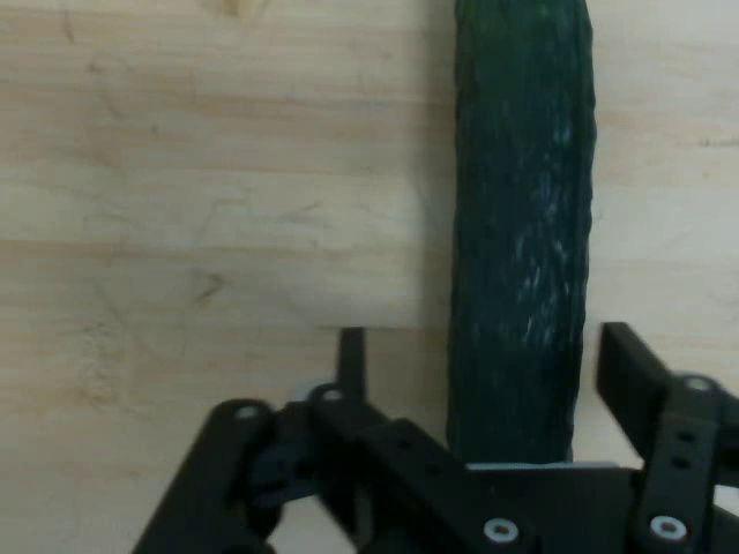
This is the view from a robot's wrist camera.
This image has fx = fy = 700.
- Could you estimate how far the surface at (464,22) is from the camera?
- about 206 millimetres
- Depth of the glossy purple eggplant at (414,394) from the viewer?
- I don't see the glossy purple eggplant anywhere in the frame.
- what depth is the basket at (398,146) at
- The camera can't see the basket from here.
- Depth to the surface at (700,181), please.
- about 240 millimetres
